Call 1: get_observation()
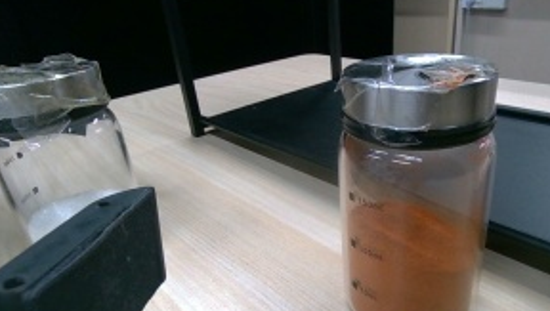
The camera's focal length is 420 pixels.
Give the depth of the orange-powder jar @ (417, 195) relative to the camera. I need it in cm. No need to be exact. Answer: 16
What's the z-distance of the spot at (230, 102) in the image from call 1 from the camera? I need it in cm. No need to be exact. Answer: 54
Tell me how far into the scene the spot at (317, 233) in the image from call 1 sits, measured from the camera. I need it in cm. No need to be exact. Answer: 27
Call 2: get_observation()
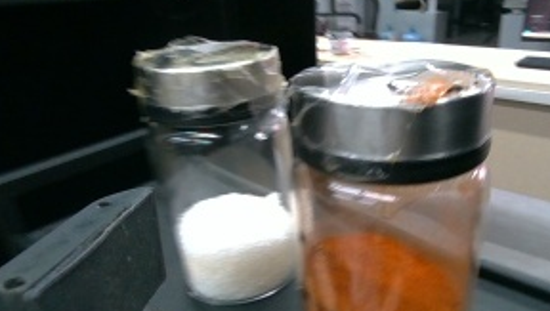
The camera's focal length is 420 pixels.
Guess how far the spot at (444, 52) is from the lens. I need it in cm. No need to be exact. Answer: 181
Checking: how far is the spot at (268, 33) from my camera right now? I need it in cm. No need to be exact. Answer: 113
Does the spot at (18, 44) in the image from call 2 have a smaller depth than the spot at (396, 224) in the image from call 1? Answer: nope
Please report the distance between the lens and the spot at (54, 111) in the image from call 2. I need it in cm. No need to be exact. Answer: 125
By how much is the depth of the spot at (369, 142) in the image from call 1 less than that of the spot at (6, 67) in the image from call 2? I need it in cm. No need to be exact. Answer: 99
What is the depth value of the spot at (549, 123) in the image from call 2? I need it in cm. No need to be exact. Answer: 127
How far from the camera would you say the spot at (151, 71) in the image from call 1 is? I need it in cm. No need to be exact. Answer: 147
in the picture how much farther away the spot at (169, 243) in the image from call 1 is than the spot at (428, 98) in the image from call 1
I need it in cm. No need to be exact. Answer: 13
